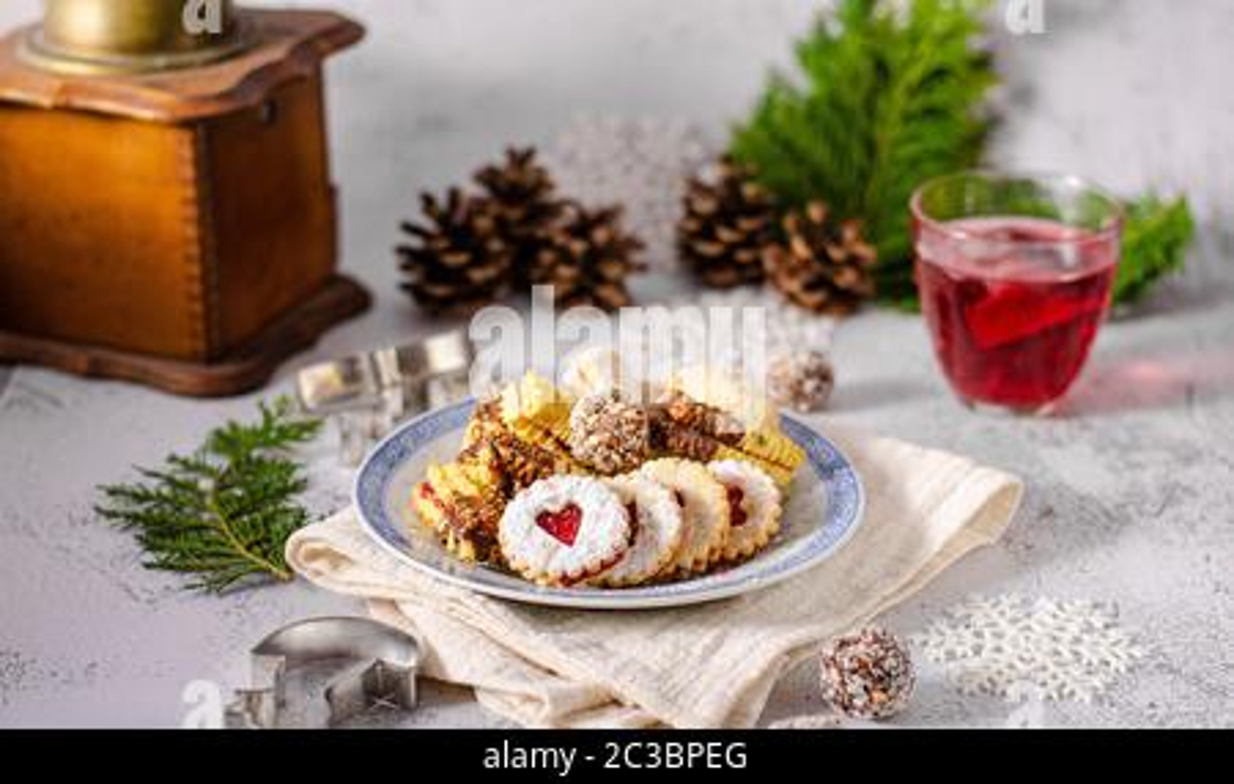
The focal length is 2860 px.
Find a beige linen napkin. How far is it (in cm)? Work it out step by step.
Pixel: (678, 642)
Opposite edges: (305, 577), (996, 538)
Size in pixels = sqrt((996 - 305)**2 + (577 - 538)**2) = 692 px
True size ~ 25.4 cm
Distance = focal length * true size / size in pixels = 2860 * 25.4 / 692 = 105.0 cm
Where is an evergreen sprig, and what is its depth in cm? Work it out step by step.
Pixel: (220, 503)
Opposite edges: (146, 549), (319, 429)
Size in pixels = sqrt((319 - 146)**2 + (549 - 429)**2) = 211 px
True size ~ 8.6 cm
Distance = focal length * true size / size in pixels = 2860 * 8.6 / 211 = 116.6 cm
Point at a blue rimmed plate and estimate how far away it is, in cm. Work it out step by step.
Pixel: (442, 437)
Opposite edges: (360, 508), (848, 535)
Size in pixels = sqrt((848 - 360)**2 + (535 - 508)**2) = 489 px
True size ~ 19.0 cm
Distance = focal length * true size / size in pixels = 2860 * 19.0 / 489 = 111.1 cm
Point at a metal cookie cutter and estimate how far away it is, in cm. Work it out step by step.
Pixel: (346, 689)
Opposite edges: (237, 692), (420, 653)
Size in pixels = sqrt((420 - 237)**2 + (692 - 653)**2) = 187 px
True size ~ 6.8 cm
Distance = focal length * true size / size in pixels = 2860 * 6.8 / 187 = 104.0 cm
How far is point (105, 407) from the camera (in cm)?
127.4
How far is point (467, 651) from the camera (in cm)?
103.8
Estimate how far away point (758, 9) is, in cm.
148.7
